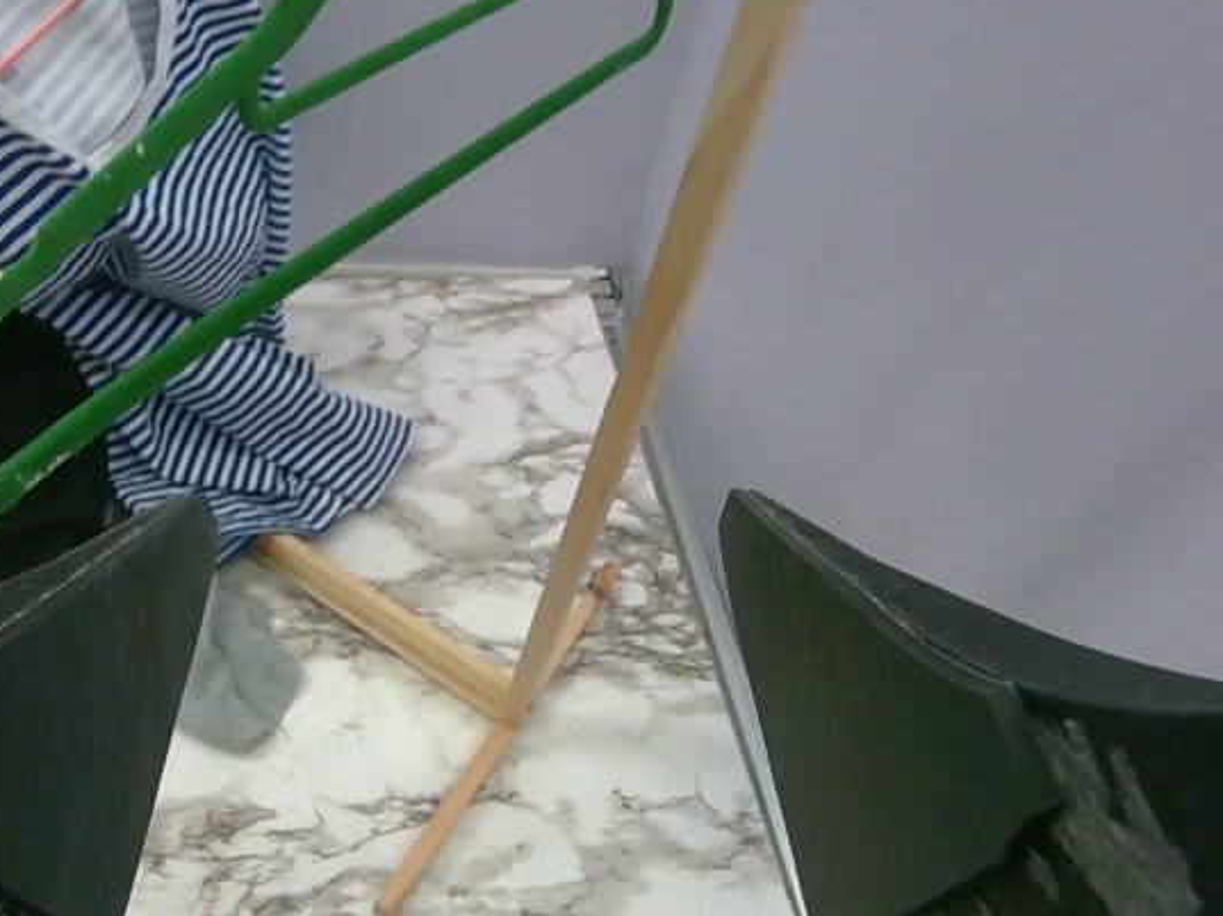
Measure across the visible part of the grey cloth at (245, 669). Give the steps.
Real size ≈ 10.0 cm
Edges: (225, 751), (262, 605)
Apparent size = √((262 - 225)² + (751 - 605)²) = 151 px
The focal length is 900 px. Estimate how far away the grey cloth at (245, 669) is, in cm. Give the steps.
Depth = focal length · real size / apparent size = 900 · 10.0 / 151 = 59.6 cm
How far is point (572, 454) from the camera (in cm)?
74.4
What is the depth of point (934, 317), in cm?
47.0
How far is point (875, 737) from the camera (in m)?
0.088
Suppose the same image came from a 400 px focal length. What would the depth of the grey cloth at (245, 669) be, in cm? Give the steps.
Depth = focal length · real size / apparent size = 400 · 10.0 / 151 = 26.5 cm
